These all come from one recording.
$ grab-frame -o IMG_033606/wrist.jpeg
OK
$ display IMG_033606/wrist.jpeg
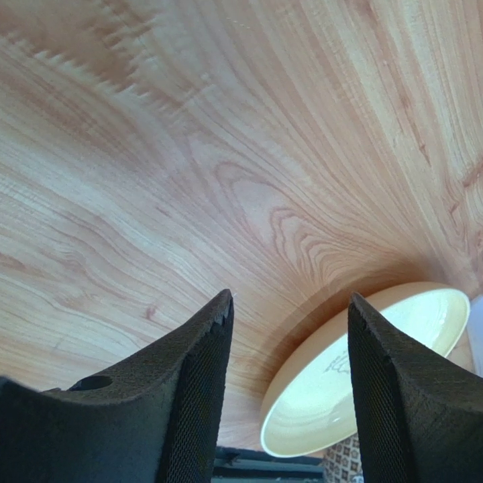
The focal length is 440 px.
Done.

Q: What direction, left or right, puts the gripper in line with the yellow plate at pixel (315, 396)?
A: right
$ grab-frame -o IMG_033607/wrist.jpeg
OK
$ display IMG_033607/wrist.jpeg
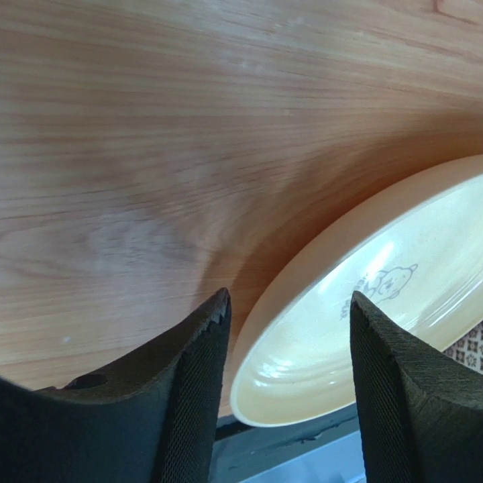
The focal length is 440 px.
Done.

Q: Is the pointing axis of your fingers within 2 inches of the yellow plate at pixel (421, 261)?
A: No.
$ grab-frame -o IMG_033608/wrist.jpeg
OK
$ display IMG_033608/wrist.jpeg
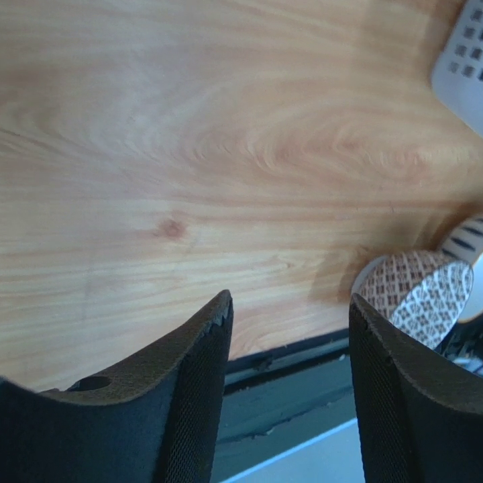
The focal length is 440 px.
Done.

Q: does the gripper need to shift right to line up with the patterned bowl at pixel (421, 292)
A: Yes.
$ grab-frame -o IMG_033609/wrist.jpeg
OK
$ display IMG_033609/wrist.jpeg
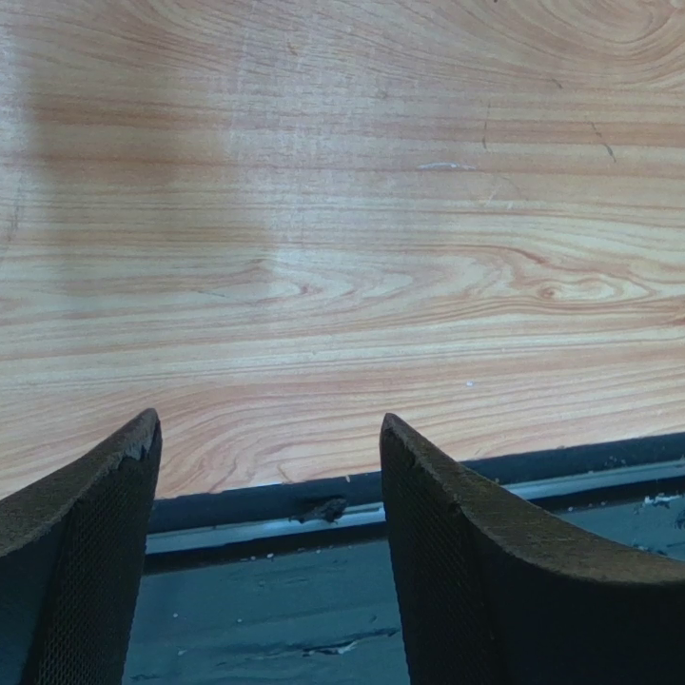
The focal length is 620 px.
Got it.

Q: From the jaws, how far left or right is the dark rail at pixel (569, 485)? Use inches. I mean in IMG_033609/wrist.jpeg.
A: 5.3 to the right
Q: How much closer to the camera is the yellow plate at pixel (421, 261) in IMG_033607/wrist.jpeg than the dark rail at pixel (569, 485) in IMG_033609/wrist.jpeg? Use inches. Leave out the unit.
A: 2.2
